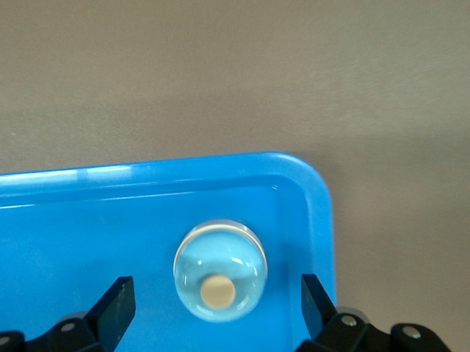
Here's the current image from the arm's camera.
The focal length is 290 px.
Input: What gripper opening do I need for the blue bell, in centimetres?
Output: 5.8 centimetres, roughly.
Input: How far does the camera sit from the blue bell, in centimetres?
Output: That's 16.3 centimetres.
